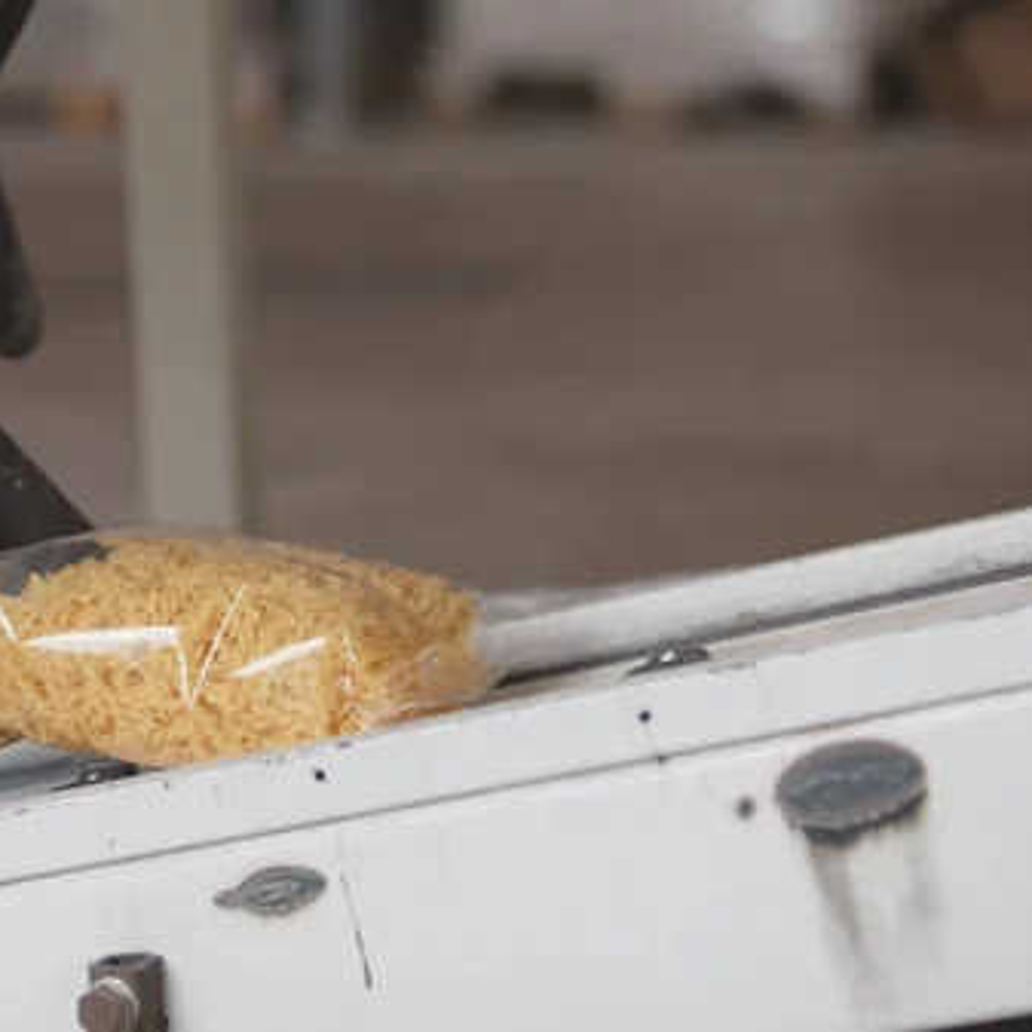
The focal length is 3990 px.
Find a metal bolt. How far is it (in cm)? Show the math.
Pixel: (852, 788)
Opposite edges: (779, 803), (923, 773)
Apparent size = sqrt((923 - 779)^2 + (803 - 773)^2) = 147 px
Real size: about 5.2 cm
Depth = focal length * real size / apparent size = 3990 * 5.2 / 147 = 141.1 cm
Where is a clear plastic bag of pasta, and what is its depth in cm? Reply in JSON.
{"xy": [191, 644], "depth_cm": 160.0}
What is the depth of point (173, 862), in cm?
149.4
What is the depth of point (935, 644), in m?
1.419
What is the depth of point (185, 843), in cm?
149.6
